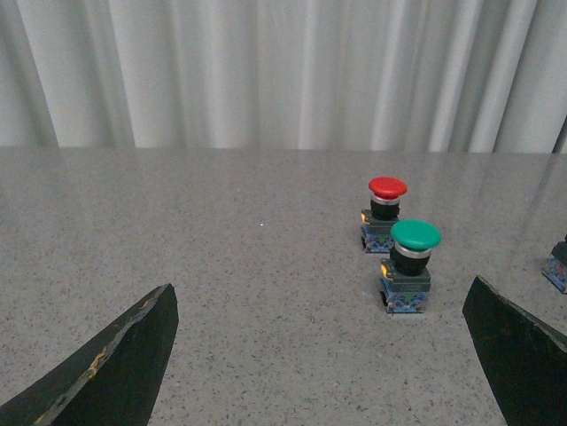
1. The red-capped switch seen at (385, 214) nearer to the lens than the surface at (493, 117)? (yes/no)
yes
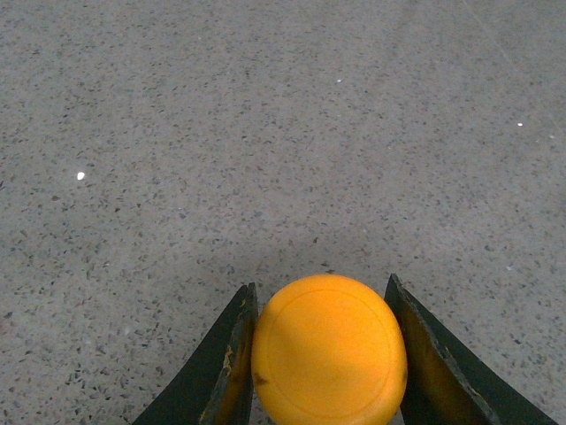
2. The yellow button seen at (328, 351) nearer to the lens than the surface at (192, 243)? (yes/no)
yes
